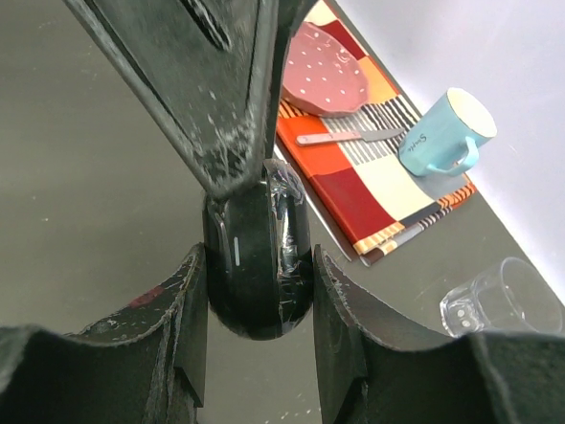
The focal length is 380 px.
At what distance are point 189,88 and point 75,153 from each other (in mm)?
288

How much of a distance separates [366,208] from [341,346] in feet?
1.278

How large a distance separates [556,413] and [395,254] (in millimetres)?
438

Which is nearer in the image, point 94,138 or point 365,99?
point 94,138

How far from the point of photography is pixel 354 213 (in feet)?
1.442

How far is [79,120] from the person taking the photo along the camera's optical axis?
34.6cm

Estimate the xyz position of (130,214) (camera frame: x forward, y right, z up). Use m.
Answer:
(0.323, -0.132, -0.002)

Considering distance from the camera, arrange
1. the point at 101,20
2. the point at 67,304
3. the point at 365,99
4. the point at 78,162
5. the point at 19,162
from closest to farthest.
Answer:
the point at 101,20, the point at 67,304, the point at 19,162, the point at 78,162, the point at 365,99

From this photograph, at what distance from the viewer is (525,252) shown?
60.3 centimetres

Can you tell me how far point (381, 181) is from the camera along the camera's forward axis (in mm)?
506

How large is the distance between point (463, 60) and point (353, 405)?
69.1cm

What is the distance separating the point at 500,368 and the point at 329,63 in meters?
0.606

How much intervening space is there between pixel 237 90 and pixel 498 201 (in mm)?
654

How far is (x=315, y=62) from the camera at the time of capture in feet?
1.859

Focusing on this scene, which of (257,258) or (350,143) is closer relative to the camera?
(257,258)

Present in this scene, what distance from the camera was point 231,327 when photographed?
0.135 metres

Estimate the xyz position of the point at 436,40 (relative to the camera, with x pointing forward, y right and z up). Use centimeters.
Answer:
(65.2, 26.9, 30.0)

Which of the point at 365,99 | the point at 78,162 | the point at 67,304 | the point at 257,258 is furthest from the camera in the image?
the point at 365,99

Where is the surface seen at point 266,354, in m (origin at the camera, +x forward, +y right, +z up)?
(0.317, -0.013, -0.120)

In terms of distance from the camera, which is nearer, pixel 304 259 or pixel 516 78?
pixel 304 259

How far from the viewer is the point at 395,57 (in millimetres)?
716

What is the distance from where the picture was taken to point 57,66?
0.364m

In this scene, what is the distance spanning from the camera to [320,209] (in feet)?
1.413
